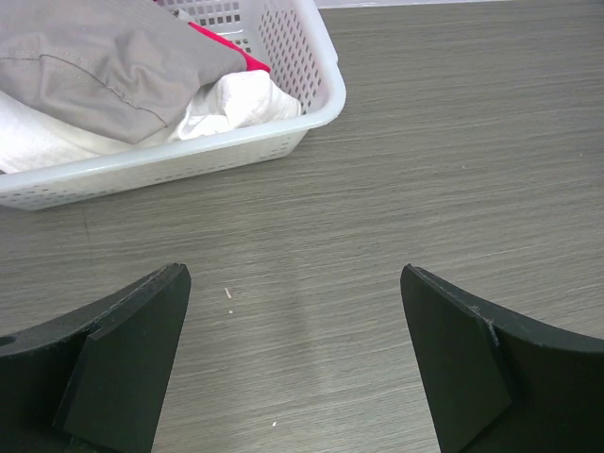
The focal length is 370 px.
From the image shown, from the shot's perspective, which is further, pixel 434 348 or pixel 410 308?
pixel 410 308

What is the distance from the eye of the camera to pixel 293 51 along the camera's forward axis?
1.220ft

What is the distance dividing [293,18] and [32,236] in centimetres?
33.0

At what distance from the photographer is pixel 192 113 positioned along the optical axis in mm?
303

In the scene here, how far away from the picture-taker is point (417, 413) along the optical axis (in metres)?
0.320

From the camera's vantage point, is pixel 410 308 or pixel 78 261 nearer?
pixel 410 308

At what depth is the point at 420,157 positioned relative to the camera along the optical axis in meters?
0.425

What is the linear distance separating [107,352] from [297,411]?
262 millimetres

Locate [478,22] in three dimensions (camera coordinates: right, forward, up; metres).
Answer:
(0.253, 0.527, 0.297)

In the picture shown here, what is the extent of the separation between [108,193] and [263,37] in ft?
0.818

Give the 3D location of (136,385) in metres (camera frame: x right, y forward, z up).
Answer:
(-0.046, 0.102, -0.044)

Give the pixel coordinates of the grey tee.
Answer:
[104, 57]

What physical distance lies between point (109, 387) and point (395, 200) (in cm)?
35.2

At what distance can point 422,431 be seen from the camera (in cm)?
31.5

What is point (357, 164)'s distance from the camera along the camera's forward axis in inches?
16.28

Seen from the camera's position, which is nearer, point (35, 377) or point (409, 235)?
point (35, 377)

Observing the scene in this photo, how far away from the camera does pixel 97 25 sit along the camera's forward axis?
27.0cm

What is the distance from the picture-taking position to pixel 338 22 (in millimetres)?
499
